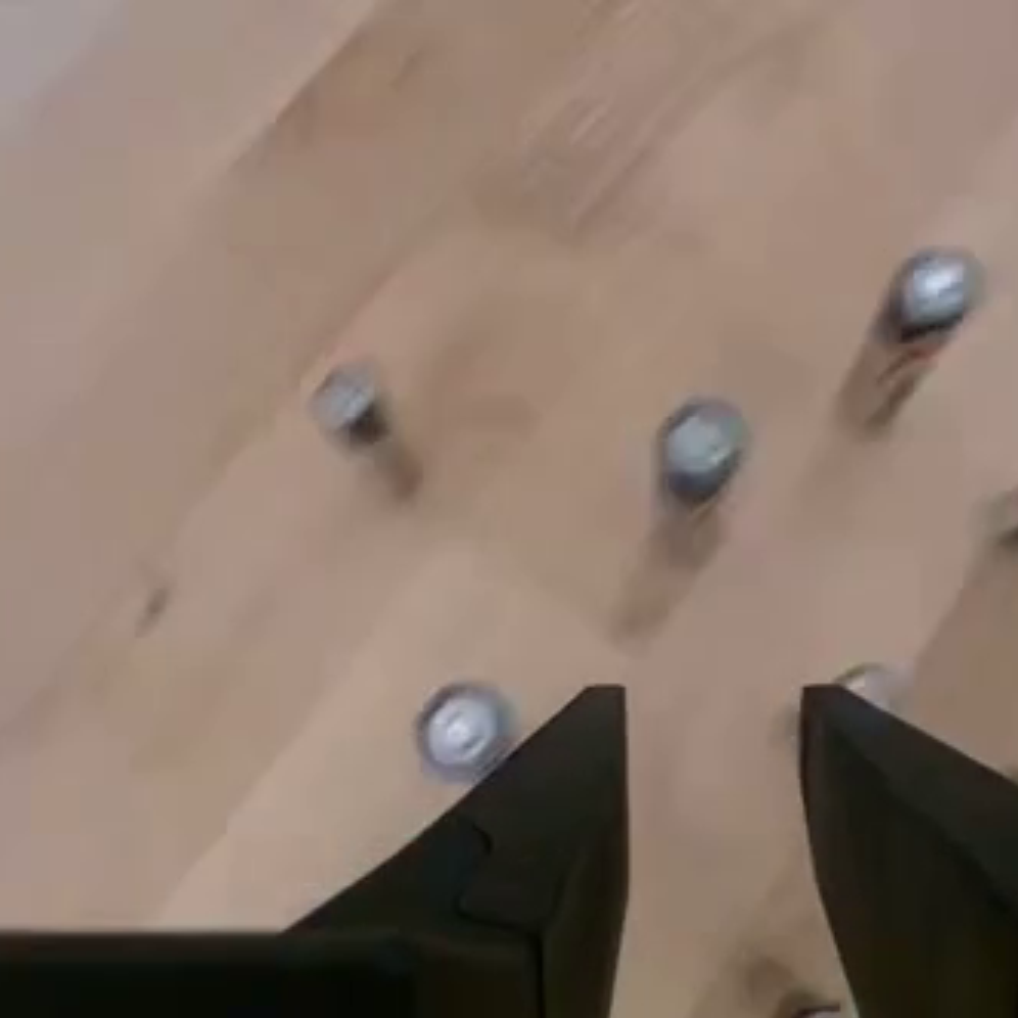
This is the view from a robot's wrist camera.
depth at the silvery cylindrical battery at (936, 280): 0.171 m.
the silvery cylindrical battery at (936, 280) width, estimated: 0.014 m.
